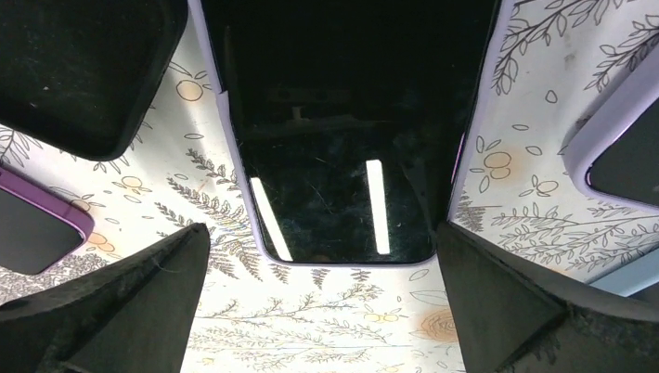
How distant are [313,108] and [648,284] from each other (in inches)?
6.17

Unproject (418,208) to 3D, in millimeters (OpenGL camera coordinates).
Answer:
(32, -8, -145)

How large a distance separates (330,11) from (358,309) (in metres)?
0.167

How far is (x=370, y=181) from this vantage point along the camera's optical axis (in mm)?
137

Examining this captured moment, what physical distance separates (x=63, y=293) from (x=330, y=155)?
0.080 meters

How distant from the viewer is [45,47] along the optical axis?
114mm

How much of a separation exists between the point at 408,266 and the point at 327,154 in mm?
70

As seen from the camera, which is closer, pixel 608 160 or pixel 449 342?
pixel 608 160

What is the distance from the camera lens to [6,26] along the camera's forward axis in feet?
0.361

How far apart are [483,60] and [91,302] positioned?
4.19 inches

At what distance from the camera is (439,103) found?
0.376 feet

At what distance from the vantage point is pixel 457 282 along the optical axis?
0.127 meters

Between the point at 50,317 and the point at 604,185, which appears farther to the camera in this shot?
the point at 604,185

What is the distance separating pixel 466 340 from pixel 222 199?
103mm

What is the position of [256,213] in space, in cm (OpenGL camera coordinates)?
(-2.8, -1.0, -15.5)

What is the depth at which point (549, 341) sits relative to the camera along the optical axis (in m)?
0.076

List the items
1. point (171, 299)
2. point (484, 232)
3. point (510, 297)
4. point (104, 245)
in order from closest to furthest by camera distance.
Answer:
1. point (510, 297)
2. point (171, 299)
3. point (484, 232)
4. point (104, 245)

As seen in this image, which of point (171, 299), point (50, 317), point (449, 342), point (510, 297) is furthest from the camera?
point (449, 342)

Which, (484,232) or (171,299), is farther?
(484,232)

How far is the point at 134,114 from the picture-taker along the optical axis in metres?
0.126

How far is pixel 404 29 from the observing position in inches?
3.92

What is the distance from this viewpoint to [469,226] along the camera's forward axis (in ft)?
0.544

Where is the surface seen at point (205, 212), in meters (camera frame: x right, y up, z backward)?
(-0.053, -0.011, -0.171)
